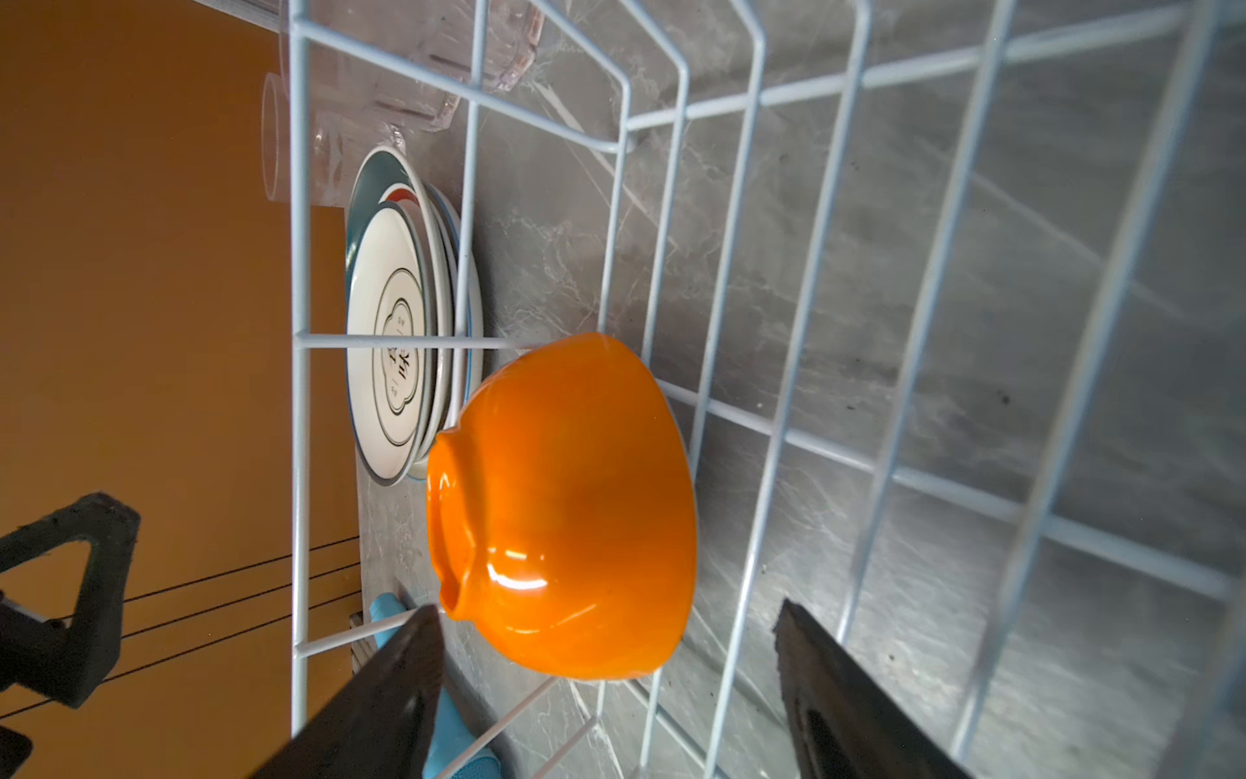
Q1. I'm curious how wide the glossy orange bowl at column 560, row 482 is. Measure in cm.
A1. 8.0 cm

